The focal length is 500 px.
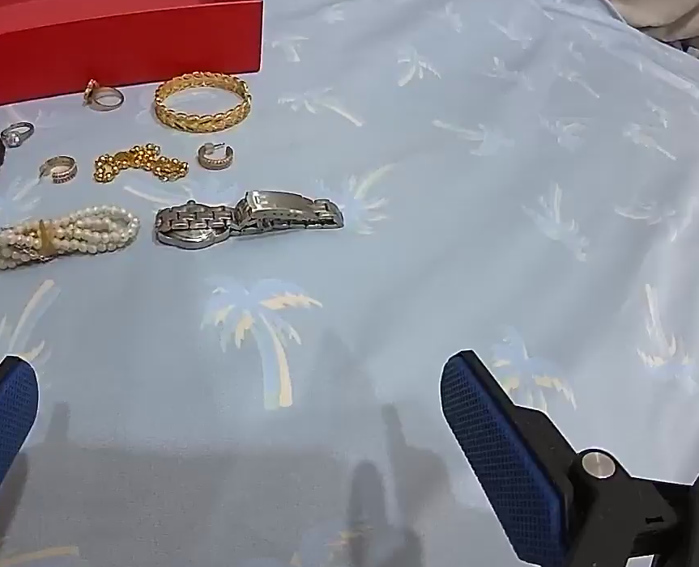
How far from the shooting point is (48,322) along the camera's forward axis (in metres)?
0.15

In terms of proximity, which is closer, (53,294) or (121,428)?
(121,428)

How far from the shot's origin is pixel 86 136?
0.23m

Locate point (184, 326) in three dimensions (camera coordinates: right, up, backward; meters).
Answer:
(-0.056, -0.016, -0.166)

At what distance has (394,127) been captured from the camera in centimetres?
27.7

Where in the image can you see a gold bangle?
(203, 100)

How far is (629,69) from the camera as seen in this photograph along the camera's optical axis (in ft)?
1.49

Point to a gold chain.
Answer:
(141, 162)

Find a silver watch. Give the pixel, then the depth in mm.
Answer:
[250,217], 193 mm

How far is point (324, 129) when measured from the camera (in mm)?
265

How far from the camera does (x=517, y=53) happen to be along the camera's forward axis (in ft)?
1.31

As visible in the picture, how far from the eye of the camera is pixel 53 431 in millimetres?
130

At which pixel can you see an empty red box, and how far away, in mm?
(76,60), 242 mm

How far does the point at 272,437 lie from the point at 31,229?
122mm

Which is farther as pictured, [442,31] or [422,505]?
[442,31]

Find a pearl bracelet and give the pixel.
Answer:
(56, 235)

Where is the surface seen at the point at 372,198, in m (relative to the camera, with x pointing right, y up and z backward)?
(0.011, 0.039, -0.229)

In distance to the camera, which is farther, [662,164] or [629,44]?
[629,44]

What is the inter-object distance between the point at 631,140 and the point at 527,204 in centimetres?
16.8

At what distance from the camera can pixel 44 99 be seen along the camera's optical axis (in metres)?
0.25

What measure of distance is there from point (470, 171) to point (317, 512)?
0.19 metres

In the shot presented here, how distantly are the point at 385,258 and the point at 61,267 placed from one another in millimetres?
130
